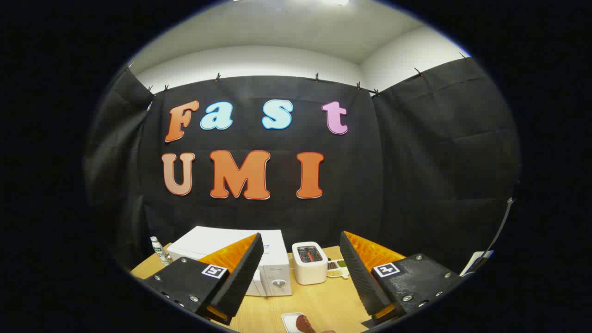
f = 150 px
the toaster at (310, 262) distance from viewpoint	43 cm
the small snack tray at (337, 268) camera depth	53 cm
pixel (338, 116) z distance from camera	87 cm
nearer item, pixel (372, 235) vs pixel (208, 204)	pixel (208, 204)
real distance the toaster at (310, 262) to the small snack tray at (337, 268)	21 cm
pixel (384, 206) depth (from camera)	87 cm
